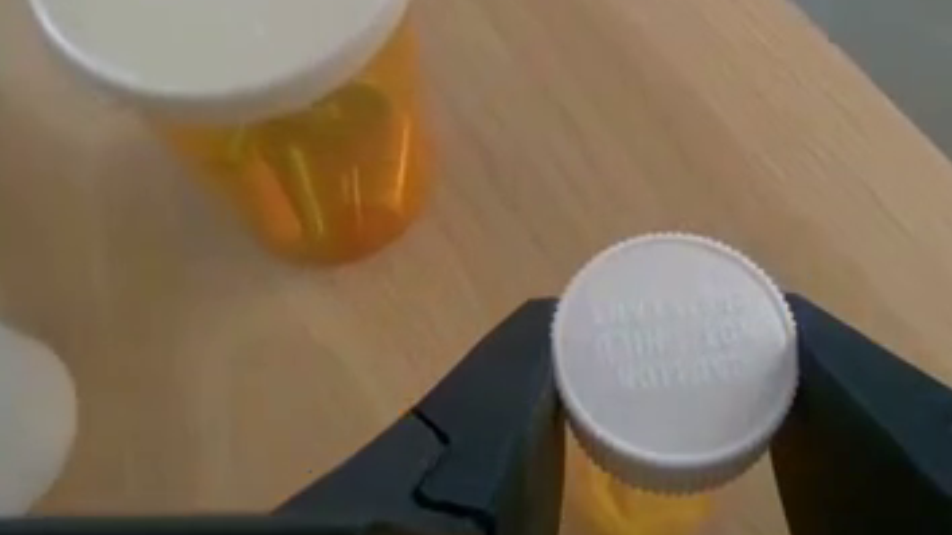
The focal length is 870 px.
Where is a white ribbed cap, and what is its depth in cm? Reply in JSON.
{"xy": [676, 358], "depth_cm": 8.9}
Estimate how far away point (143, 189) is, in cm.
16.3
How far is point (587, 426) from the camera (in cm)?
8.5
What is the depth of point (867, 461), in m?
0.073
